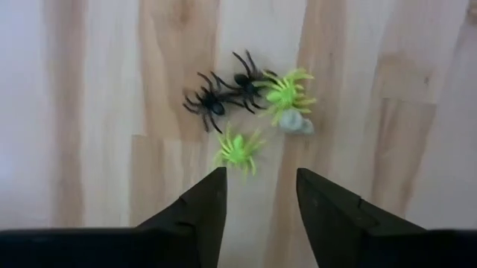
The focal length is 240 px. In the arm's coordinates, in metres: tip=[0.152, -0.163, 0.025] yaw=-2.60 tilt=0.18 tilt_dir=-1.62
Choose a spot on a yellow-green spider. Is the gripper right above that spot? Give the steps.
Yellow-green spider: pixel (238, 150)
Spot straight below the gripper: (252, 157)
Offset right in the image ~ -0.009 m
Offset up in the image ~ 0.005 m
Image right, in the arm's axes = (cos(yaw), sin(yaw)) = (cos(-2.60), sin(-2.60)) = (-0.857, -0.516)
Image up, in the arm's axes = (-sin(yaw), cos(yaw)) = (0.516, -0.857)
Move = offset right * image right + offset up * image up = -0.009 * (-0.857, -0.516) + 0.005 * (0.516, -0.857) = (0.010, 0.000) m
Target = tip + move = (0.152, -0.163) + (0.010, 0.000) = (0.162, -0.163) m
Length of the move = sqrt(0.010**2 + 0.000**2) = 0.010 m
Lined up (within 0.02 m)? 0.010 < 0.02, so yes
